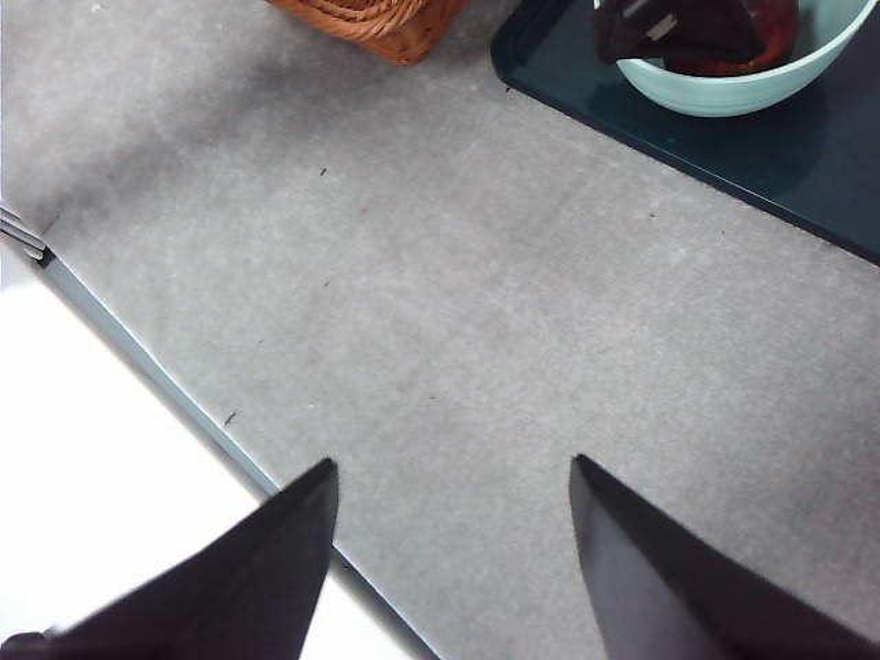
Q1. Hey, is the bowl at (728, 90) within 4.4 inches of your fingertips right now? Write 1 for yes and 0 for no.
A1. 0

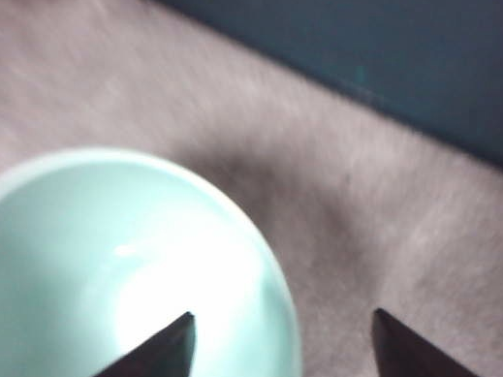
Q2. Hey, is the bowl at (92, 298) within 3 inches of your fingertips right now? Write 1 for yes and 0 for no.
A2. 0

